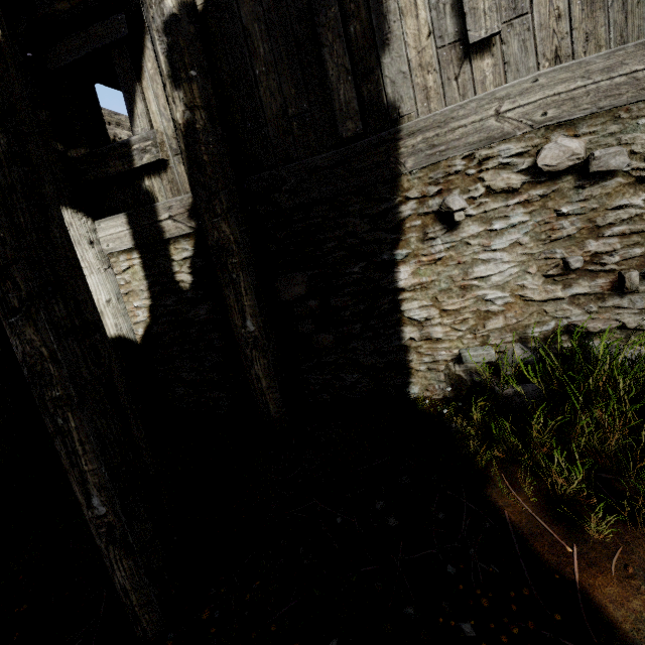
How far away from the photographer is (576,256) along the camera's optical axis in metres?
2.91

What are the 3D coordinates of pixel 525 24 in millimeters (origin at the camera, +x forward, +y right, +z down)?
(2609, 1643, -2410)

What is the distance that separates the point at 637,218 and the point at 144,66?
5077 millimetres

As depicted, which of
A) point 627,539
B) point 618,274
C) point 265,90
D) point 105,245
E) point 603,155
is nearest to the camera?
point 627,539

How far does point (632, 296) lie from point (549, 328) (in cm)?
68

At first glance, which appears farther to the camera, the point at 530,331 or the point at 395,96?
the point at 530,331

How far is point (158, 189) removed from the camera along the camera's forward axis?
3.85 meters

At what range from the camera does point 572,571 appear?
1.85 m

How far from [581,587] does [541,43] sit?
12.6ft

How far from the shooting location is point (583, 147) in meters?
2.66

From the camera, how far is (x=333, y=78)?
2.99 metres

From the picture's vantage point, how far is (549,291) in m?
3.07

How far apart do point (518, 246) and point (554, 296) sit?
1.95 ft

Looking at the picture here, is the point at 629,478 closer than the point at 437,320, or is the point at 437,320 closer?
the point at 629,478

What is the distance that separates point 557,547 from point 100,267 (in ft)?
17.1

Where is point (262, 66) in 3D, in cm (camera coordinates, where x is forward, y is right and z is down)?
(322, -60, -256)

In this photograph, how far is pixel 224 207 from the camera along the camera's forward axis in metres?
3.36

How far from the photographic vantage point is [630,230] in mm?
2783

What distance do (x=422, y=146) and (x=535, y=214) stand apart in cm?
120

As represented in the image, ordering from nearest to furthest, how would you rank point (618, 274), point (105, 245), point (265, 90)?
point (618, 274), point (265, 90), point (105, 245)

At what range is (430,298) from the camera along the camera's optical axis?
11.1ft

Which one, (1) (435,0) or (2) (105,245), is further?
(2) (105,245)

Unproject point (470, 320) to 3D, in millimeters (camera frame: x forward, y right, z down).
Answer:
(3334, 1526, -16)
